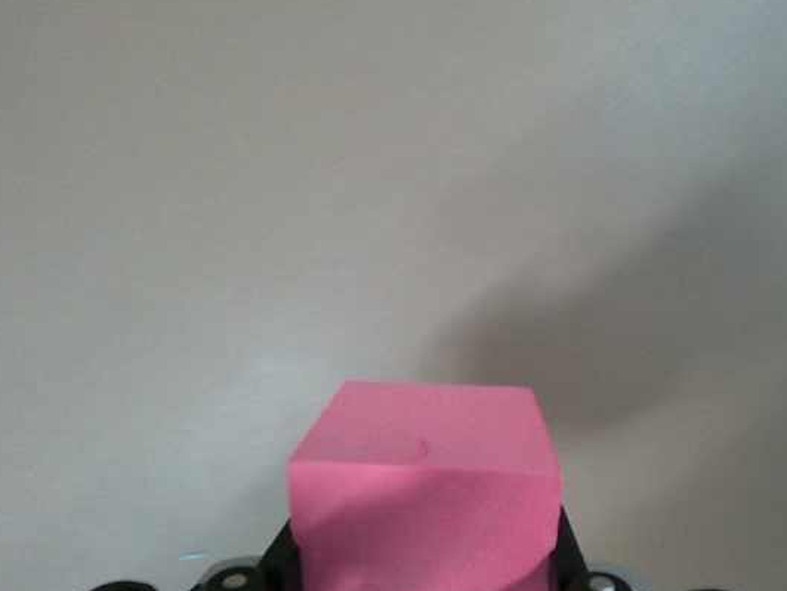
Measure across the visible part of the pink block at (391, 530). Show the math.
True span ≈ 5.9 cm
Endpoints: (293, 530), (556, 530)
Apparent span = 556 − 293 = 263 px
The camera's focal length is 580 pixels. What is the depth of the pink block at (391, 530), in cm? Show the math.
Depth = focal length × true span / apparent span = 580 × 5.9 / 263 = 13.0 cm
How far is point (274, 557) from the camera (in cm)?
12.5
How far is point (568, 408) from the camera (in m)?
0.267
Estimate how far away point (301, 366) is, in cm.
26.6
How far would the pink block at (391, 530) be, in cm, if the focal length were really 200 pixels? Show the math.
Depth = focal length × true span / apparent span = 200 × 5.9 / 263 = 4.5 cm
